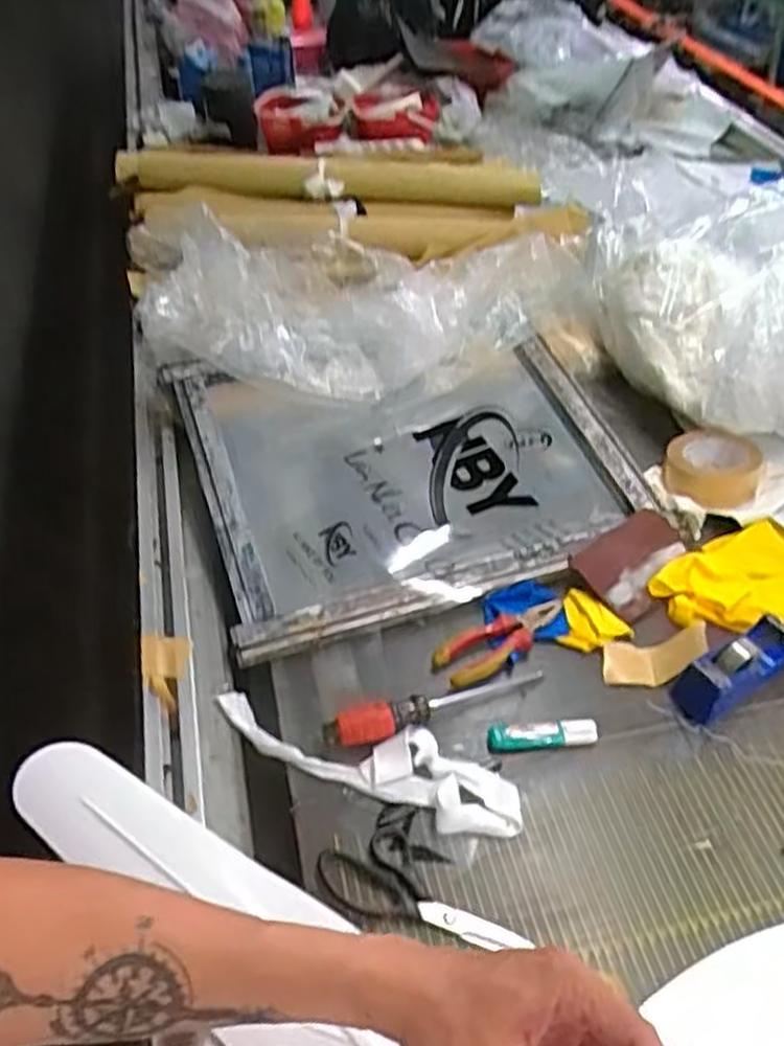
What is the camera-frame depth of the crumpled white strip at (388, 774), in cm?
77.4
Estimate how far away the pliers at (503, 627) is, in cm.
86.8
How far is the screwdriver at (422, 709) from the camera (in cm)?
80.6
